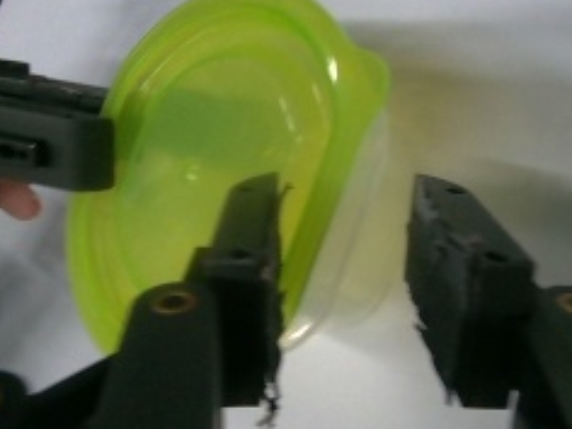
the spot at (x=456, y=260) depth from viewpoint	7.7 cm
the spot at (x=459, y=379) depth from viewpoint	7.9 cm
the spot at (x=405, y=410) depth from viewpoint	14.6 cm
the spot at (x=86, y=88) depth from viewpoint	18.5 cm
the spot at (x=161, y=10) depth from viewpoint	28.4 cm
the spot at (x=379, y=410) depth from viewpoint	15.1 cm
